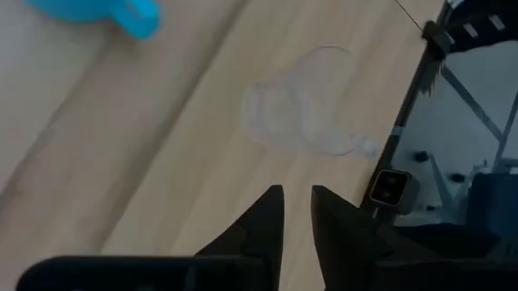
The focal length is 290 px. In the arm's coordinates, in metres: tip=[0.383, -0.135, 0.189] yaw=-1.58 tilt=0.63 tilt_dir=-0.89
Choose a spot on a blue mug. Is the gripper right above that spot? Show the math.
Blue mug: pixel (80, 2)
Spot straight below the gripper: (192, 177)
Error right in the image ≈ -0.081 m
Error up in the image ≈ 0.119 m
Image right, in the arm's axes = (cos(yaw), sin(yaw)) = (cos(-1.58), sin(-1.58)) = (-0.009, -1.000)
Image up, in the arm's axes = (-sin(yaw), cos(yaw)) = (1.000, -0.009)
Move = error right * image right + error up * image up = -0.081 * (-0.009, -1.000) + 0.119 * (1.000, -0.009) = (0.120, 0.080) m
Goal = tip + move = (0.383, -0.135) + (0.120, 0.080) = (0.503, -0.055) m
Length of the move = sqrt(0.120^2 + 0.080^2) = 0.144 m
Lined up (within 0.02 m)? 0.144 >= 0.02, so no
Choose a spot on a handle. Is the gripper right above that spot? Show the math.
Handle: pixel (136, 8)
Spot straight below the gripper: (192, 177)
Error right in the image ≈ -0.049 m
Error up in the image ≈ 0.113 m
Image right, in the arm's axes = (cos(yaw), sin(yaw)) = (cos(-1.58), sin(-1.58)) = (-0.009, -1.000)
Image up, in the arm's axes = (-sin(yaw), cos(yaw)) = (1.000, -0.009)
Move = error right * image right + error up * image up = -0.049 * (-0.009, -1.000) + 0.113 * (1.000, -0.009) = (0.113, 0.048) m
Goal = tip + move = (0.383, -0.135) + (0.113, 0.048) = (0.496, -0.087) m
Length of the move = sqrt(0.113^2 + 0.048^2) = 0.123 m
Lined up (within 0.02 m)? 0.123 >= 0.02, so no
